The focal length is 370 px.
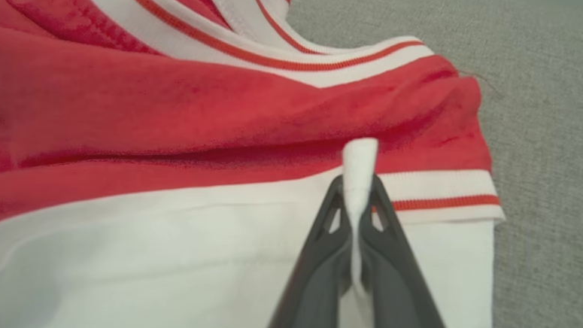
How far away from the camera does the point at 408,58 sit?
132 millimetres

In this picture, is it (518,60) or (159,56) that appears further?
(518,60)

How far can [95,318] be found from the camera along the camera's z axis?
9.9 centimetres

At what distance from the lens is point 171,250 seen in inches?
4.07

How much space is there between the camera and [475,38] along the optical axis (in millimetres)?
178

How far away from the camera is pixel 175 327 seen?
9.6 cm

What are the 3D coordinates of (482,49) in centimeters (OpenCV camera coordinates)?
(9.4, -5.7, 17.1)

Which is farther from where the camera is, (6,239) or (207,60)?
(207,60)

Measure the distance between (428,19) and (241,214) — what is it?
153 millimetres

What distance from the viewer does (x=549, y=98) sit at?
145mm

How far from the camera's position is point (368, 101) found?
0.118 metres

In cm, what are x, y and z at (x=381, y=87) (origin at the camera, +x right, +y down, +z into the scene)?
(2.9, -2.5, 12.0)

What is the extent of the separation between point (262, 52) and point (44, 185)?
78 millimetres

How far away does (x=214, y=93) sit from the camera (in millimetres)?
115

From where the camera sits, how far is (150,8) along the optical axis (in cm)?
12.0

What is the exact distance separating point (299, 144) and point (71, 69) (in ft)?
0.219

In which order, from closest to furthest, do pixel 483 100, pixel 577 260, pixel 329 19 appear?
pixel 577 260, pixel 483 100, pixel 329 19

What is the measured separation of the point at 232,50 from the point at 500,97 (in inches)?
4.36

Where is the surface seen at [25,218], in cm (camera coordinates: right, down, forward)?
(-7.2, 1.5, 10.9)

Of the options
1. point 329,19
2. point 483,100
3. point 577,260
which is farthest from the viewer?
point 329,19

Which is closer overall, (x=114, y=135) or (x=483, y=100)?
(x=114, y=135)

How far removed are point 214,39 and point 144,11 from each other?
22mm

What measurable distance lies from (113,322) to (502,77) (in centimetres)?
16.9
